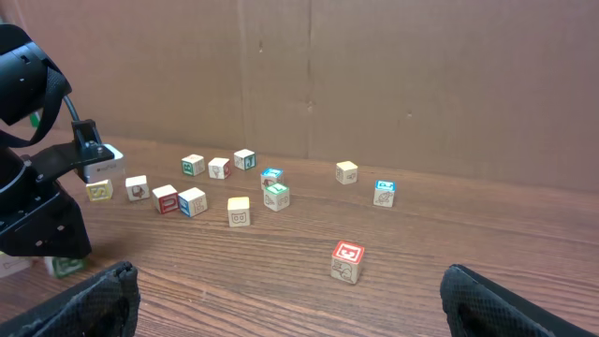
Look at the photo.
The pale wooden cube near <348, 253> on the left side of the tool?

No.

Along the direction of approach, how far does the pale wooden cube near <348, 253> lie ahead of the tips? Answer in a sentence.

Projected onto the approach axis, the distance from the fingertips to the pale wooden cube near <348, 253> comes to 194 millimetres.

